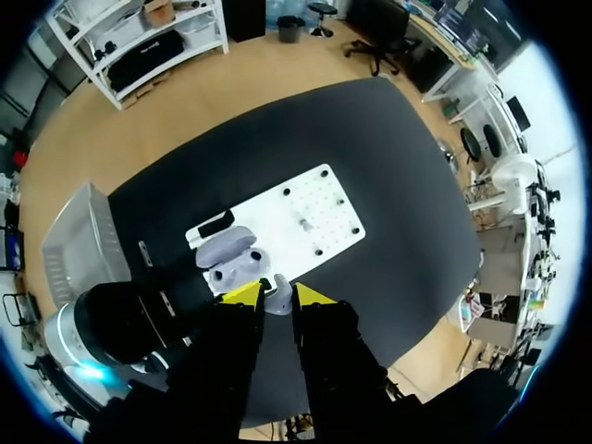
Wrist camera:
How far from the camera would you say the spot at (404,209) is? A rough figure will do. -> about 37 cm
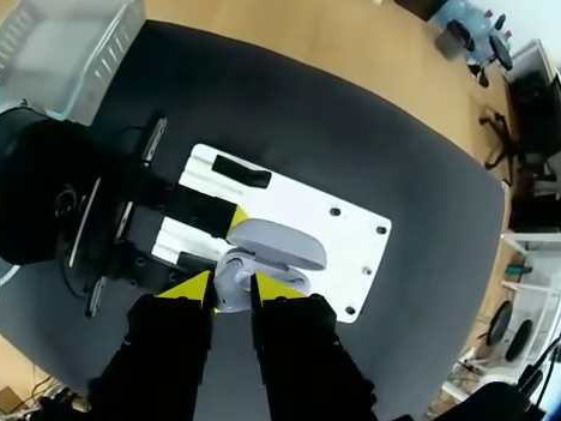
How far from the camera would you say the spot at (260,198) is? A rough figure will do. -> about 31 cm
